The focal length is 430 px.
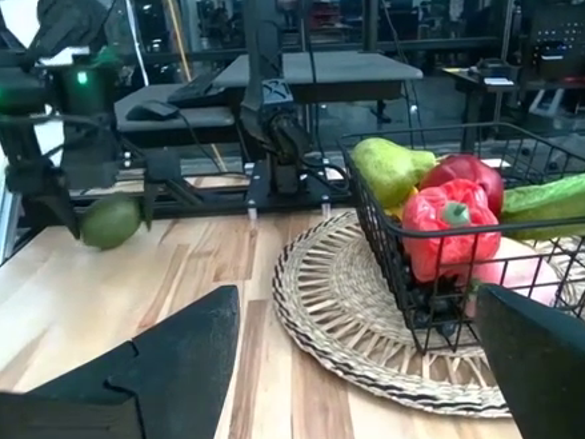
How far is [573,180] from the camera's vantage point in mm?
334

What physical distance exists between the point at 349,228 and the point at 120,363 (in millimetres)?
504

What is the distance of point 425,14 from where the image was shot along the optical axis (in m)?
3.279

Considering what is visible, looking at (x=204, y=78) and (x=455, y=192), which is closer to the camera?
(x=455, y=192)

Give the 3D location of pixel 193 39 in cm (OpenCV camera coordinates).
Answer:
(-78.2, -143.9, 352.3)

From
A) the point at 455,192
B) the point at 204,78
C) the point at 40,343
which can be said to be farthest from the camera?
the point at 204,78

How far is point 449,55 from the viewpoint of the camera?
3365 millimetres

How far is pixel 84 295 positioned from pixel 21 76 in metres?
0.228

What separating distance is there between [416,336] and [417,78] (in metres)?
0.714

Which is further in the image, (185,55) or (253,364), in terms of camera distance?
(185,55)

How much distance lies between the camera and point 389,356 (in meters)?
0.351

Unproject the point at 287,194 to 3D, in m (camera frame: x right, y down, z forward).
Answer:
(-0.007, -0.038, 0.648)

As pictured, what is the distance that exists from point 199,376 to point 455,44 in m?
3.774

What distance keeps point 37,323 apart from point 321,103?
0.705 m

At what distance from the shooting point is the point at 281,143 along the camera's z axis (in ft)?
1.983

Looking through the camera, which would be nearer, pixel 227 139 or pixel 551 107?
pixel 227 139

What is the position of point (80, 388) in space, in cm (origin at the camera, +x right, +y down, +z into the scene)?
(-2.8, 2.3, 5.9)

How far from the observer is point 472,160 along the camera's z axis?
0.400 meters

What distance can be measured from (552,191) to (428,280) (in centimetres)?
13.1

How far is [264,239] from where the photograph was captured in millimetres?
565

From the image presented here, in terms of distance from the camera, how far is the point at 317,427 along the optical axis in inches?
11.87

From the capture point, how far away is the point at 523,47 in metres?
1.959

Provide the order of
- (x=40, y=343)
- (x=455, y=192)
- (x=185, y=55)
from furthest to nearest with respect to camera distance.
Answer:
(x=185, y=55), (x=40, y=343), (x=455, y=192)
